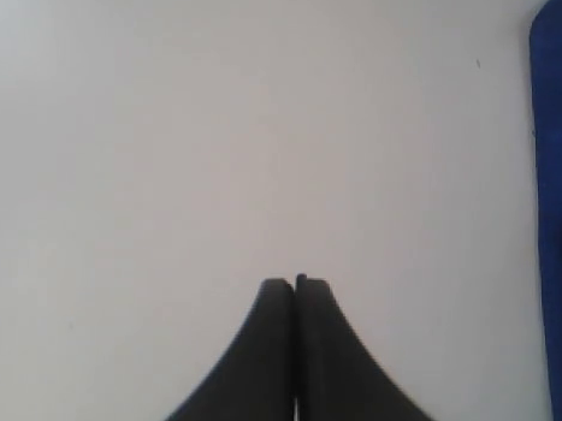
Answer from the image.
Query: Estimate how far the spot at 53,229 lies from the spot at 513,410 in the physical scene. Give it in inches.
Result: 10.5 inches
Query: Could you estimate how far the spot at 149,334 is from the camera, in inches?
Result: 12.6 inches
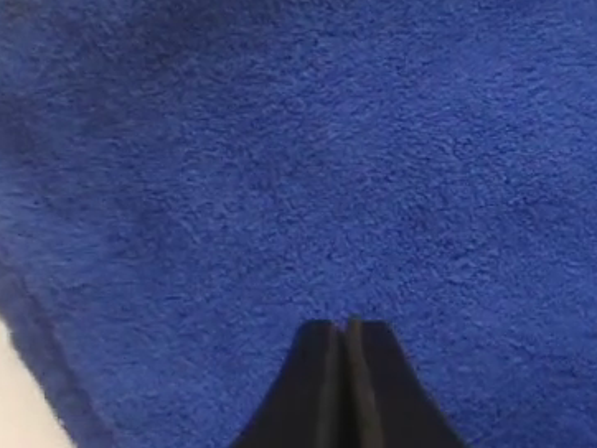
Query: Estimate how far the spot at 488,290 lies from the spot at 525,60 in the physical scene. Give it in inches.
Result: 2.1 inches
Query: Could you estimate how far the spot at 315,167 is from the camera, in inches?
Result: 6.9 inches
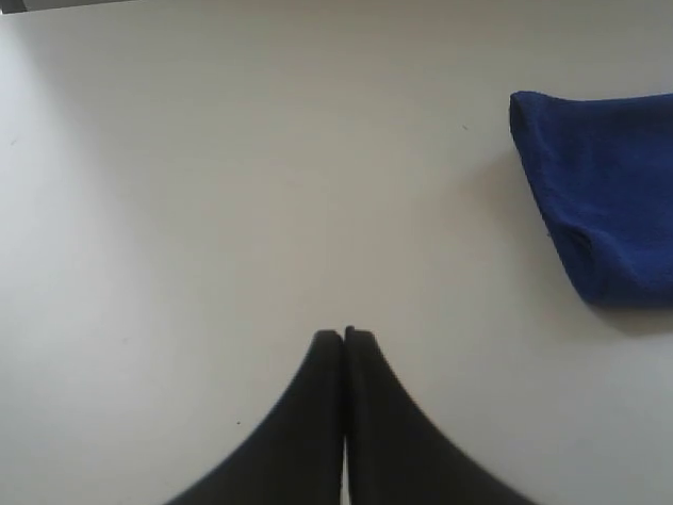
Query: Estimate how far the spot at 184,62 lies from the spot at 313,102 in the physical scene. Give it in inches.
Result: 6.5 inches
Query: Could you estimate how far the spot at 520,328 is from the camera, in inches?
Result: 10.7 inches
